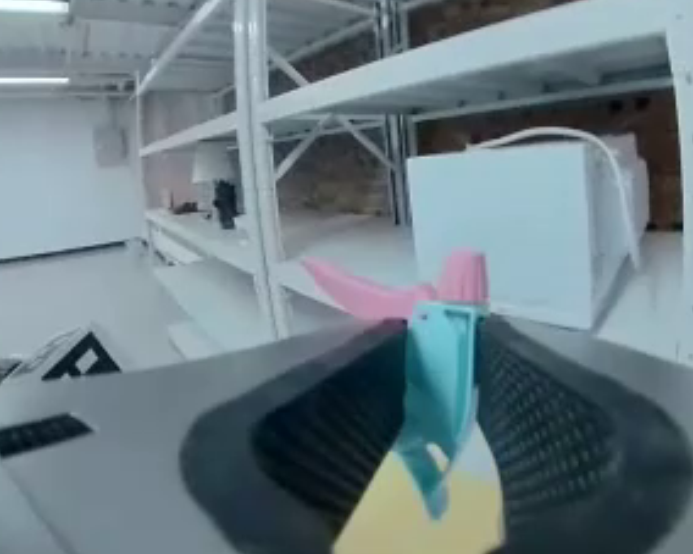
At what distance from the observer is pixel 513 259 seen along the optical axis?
49.3cm

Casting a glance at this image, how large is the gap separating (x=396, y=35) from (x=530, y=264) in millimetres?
1153

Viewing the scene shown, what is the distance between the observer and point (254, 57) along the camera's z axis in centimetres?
89.6

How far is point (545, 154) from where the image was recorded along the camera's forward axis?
0.40 m

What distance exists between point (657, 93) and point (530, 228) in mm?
711

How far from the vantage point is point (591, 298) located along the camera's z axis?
0.42 m

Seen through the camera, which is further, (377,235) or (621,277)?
(377,235)

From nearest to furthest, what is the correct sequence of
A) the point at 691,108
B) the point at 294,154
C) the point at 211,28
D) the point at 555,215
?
the point at 691,108
the point at 555,215
the point at 294,154
the point at 211,28

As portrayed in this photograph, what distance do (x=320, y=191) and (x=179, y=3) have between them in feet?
9.86

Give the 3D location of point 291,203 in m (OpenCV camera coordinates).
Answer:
(-0.342, -0.432, 2.277)

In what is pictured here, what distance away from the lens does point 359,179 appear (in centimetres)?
171.2

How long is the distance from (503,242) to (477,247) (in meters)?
0.05

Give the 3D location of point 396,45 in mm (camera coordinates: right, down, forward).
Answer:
(161, -868, 1203)

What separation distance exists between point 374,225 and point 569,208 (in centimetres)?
108.3

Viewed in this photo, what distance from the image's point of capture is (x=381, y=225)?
1.44 m

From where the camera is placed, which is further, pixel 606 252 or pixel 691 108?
pixel 606 252

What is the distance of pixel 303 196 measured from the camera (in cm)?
214.8

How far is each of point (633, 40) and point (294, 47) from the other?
5.983 ft

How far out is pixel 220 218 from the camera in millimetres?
1641

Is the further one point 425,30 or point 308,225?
point 308,225

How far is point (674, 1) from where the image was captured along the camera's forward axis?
19.6 cm

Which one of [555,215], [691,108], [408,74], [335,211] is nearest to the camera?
[691,108]

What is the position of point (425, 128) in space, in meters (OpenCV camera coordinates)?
(0.290, -0.554, 1.293)
